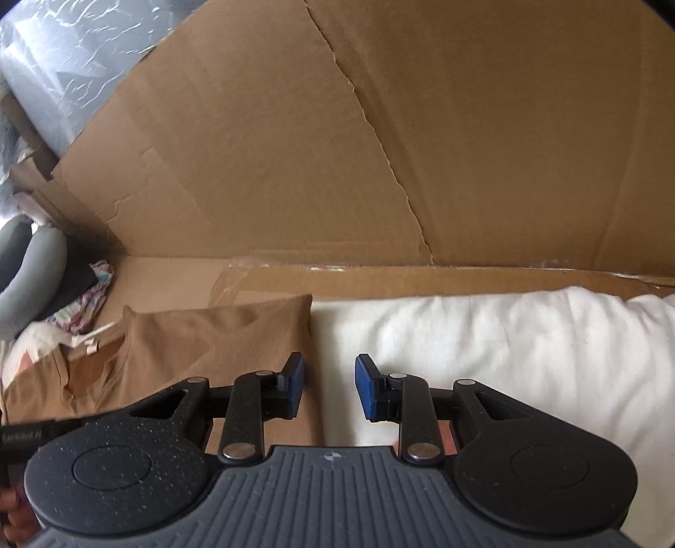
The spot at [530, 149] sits 106 mm from the camera.
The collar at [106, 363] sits 252 mm from the camera.
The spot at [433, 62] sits 88 mm from the camera.
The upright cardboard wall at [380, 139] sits 136 mm from the camera.
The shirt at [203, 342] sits 222 mm from the camera.
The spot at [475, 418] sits 67 mm from the camera.
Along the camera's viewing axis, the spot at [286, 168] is 191 mm out.
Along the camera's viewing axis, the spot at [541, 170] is 113 mm out.
